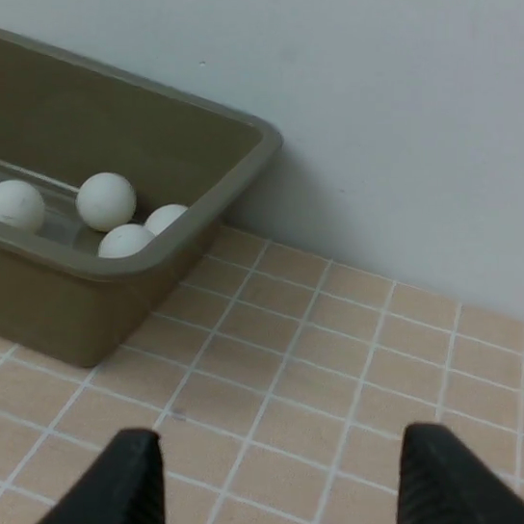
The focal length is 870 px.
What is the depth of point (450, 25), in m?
0.531
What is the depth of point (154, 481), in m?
0.105
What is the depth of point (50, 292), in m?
0.445
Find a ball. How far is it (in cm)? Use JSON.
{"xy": [106, 193], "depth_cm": 58.6}
